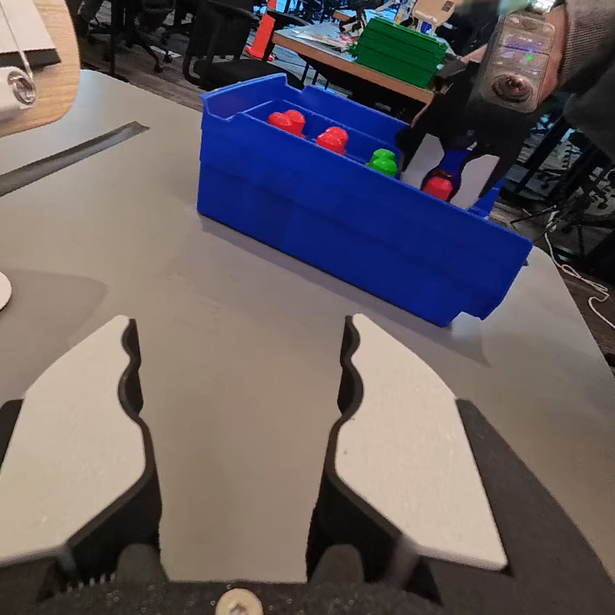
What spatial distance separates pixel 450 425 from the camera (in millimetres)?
86

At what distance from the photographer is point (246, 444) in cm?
21.5

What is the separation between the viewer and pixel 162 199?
1.269 feet

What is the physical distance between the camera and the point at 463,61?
38.4cm

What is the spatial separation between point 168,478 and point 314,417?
0.334ft

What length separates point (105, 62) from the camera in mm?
3005

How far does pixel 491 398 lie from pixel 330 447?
11.62 inches

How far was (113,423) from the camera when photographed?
7.4cm

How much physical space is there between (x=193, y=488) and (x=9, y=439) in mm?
135

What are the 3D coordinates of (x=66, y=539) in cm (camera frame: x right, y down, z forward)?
(-3.8, 3.6, 5.2)

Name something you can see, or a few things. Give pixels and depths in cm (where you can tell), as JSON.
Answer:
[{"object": "bin", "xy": [333, 222], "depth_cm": 35.3}, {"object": "table", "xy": [183, 272], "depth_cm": 31.2}, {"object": "red block", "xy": [437, 185]}]

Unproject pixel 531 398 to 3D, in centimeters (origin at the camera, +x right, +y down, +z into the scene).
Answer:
(18.0, 8.0, 35.2)

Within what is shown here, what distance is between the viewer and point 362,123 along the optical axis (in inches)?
19.45

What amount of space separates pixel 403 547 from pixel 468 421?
0.035 meters

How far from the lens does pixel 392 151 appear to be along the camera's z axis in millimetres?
497
